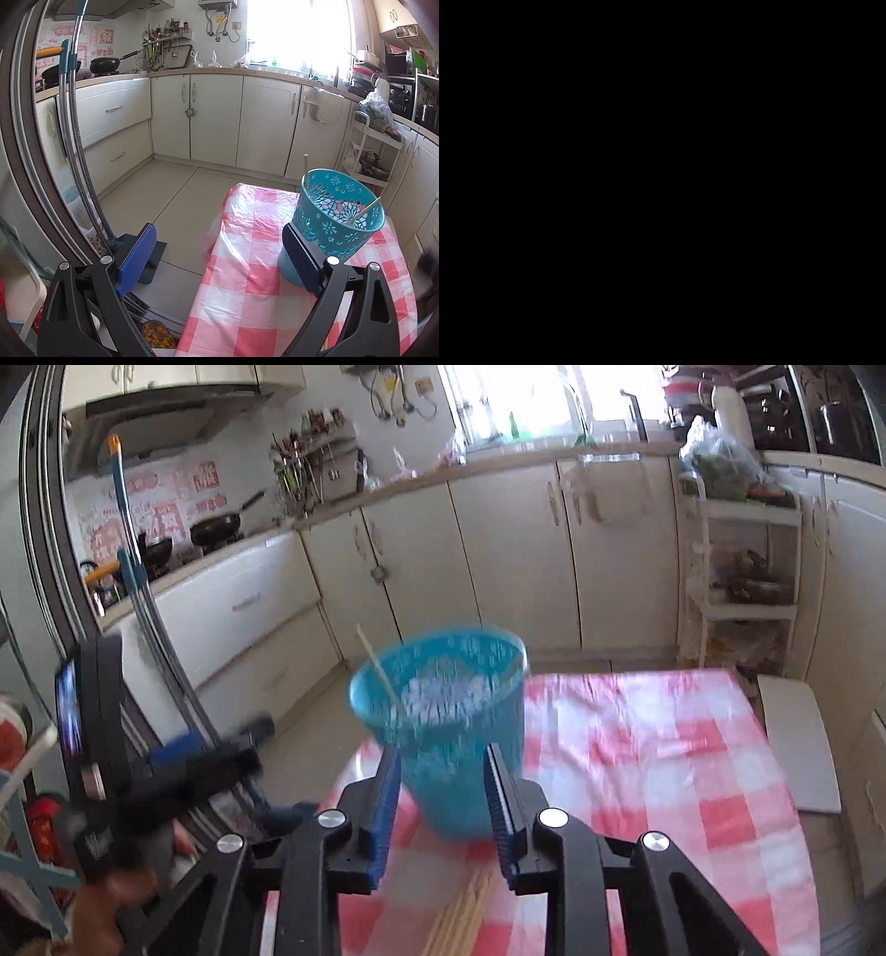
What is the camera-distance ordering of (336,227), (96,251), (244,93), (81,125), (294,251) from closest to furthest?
(294,251) → (336,227) → (96,251) → (81,125) → (244,93)

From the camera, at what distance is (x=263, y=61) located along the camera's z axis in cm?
126.3

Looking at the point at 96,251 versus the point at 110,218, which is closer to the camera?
the point at 96,251

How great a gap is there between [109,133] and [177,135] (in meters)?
0.532

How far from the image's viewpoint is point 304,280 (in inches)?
2.73

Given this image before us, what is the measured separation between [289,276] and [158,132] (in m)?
1.348

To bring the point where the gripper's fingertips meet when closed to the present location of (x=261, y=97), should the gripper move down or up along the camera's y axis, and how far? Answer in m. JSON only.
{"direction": "up", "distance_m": 0.538}

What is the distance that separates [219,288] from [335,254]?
168 mm

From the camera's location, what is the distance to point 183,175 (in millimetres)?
1269

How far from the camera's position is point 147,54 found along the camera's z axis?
1.265m

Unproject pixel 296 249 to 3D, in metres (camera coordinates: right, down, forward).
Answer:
(0.046, 0.042, 0.086)

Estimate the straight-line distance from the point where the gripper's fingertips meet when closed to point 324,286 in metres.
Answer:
0.093

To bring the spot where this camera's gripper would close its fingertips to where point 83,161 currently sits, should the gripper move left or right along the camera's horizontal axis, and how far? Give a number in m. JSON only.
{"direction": "left", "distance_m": 0.331}

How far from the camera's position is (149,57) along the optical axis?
1.284 m

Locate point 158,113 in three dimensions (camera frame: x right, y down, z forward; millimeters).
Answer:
(-468, -503, 1201)

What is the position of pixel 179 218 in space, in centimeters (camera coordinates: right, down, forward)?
(-21.3, 22.2, 90.2)

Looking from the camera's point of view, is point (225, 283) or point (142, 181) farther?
point (142, 181)

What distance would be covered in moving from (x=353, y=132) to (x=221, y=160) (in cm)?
97.4

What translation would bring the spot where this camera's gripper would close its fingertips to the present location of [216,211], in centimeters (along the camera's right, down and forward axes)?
(-1.1, 15.7, 83.3)

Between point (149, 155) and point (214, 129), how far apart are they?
637mm

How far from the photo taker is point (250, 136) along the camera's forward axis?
3.629ft

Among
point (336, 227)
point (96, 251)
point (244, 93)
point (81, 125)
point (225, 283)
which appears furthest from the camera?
point (244, 93)

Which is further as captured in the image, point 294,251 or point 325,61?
point 325,61

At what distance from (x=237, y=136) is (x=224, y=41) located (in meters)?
0.996

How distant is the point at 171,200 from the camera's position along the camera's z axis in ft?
3.356

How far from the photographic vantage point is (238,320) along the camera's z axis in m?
0.168

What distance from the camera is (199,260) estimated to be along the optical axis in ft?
2.261
